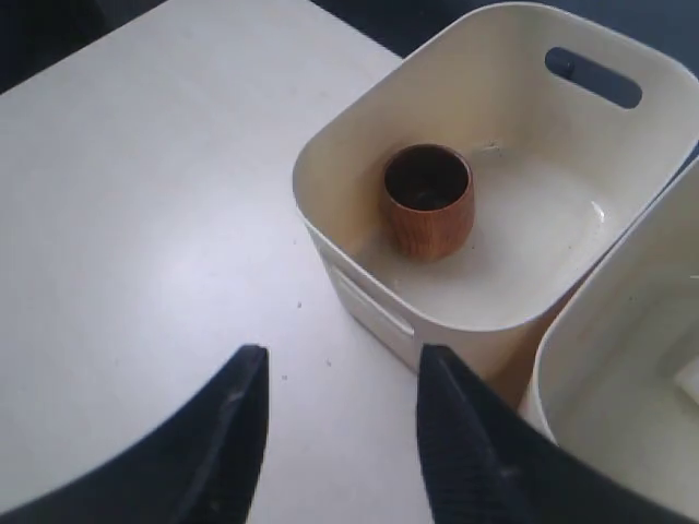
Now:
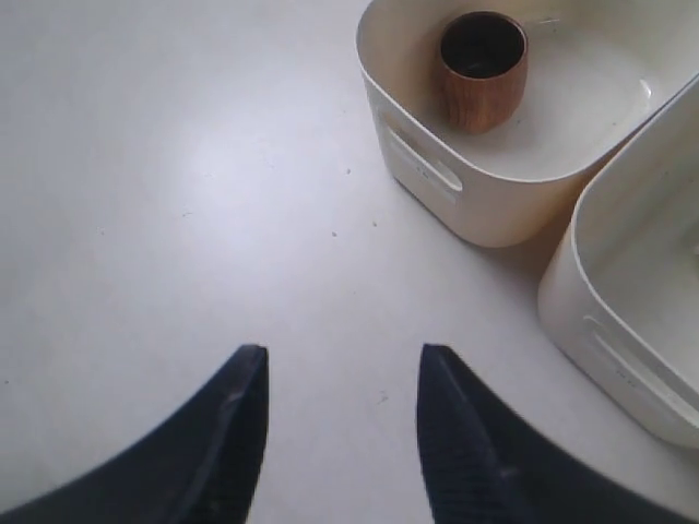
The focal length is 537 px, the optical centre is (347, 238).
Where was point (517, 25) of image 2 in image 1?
[458, 156]
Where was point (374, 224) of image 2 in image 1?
[328, 366]
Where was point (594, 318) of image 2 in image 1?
hidden
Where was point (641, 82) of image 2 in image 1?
[593, 204]
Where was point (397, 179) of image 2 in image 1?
[352, 314]
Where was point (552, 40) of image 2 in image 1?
[498, 166]
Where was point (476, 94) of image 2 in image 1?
[425, 226]
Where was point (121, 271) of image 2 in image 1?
[40, 438]
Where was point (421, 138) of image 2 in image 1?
[365, 281]
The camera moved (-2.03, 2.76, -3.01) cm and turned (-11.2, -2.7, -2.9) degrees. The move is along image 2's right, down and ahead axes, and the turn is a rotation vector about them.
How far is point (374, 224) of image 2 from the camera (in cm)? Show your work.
Same point in image 1: (328, 366)
Lens distortion: small
Corrected for the turn = (328, 366) rotated by (11.2, 2.7, 2.9) degrees = (350, 258)
Parallax in y = 258 - 224 = 34 px
Pixels from centre = 258 - 238 = 20 px
Depth = (focal length · move down - pixels from centre · move ahead) / parallax = (537 · 2.76 - 20 · (-3.01)) / 34 = (1482.12 - (-60.2)) / 34 = 1542.32 / 34 = 45.4 cm
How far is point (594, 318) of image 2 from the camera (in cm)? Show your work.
Same point in image 1: hidden, so can't triangulate
Depth ≈ 29.1 cm
